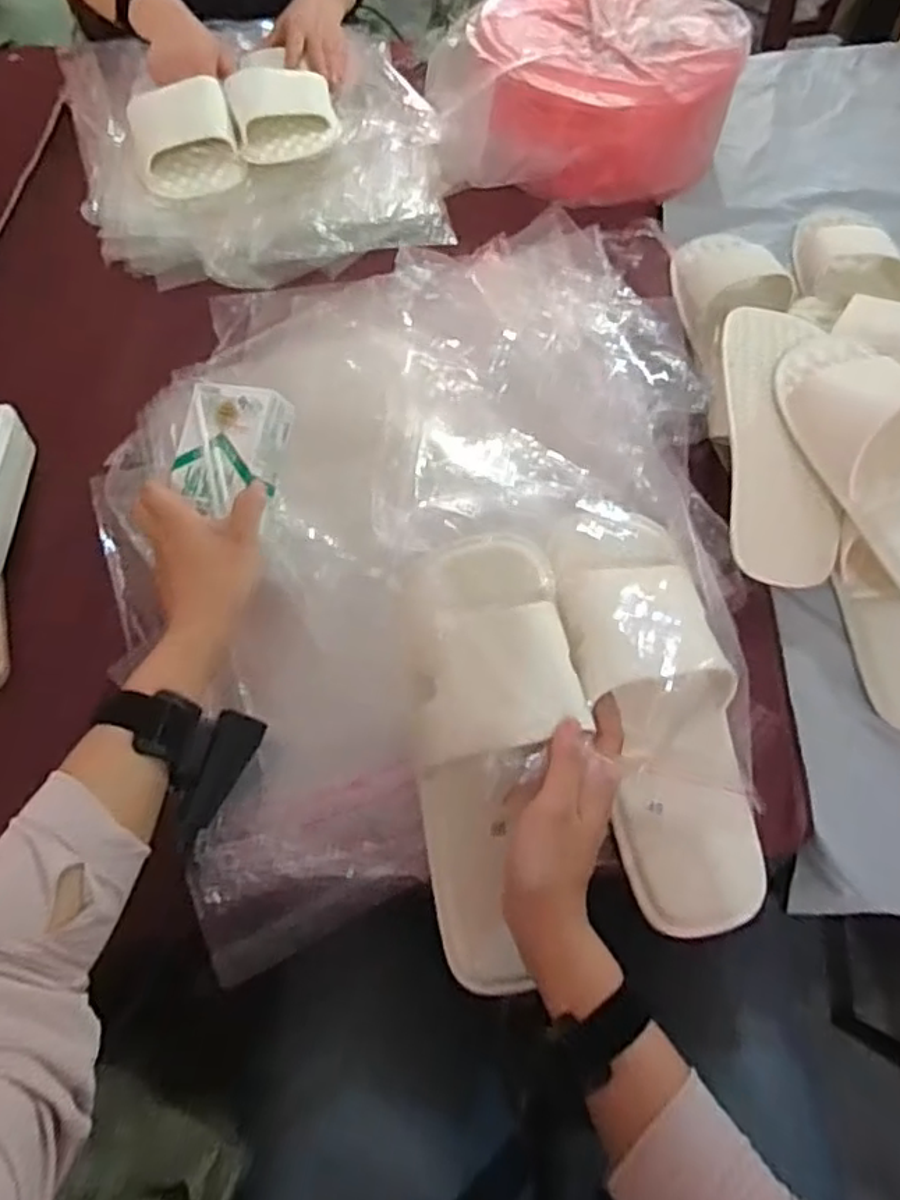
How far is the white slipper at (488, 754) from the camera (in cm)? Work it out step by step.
Edge pixels: (497, 535), (512, 995)
Real size parallel to the image plane ≈ 29.7 cm
Size in pixels = √((512 - 497)² + (995 - 535)²) = 460 px
Focal length ≈ 770 px
Distance = focal length · real size / size in pixels = 770 · 29.7 / 460 = 49.7 cm
